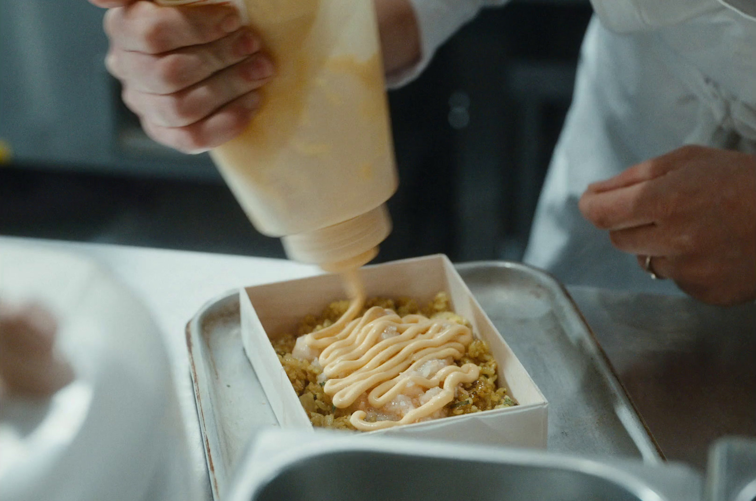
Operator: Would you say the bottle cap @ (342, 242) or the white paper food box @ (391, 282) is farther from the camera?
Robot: The white paper food box
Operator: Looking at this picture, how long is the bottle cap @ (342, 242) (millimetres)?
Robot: Roughly 50 millimetres
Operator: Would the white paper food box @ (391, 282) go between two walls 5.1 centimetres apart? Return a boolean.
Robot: False
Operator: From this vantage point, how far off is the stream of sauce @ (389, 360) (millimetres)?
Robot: Roughly 625 millimetres
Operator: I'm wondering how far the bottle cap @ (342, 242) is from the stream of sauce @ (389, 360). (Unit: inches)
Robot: Roughly 3.3 inches
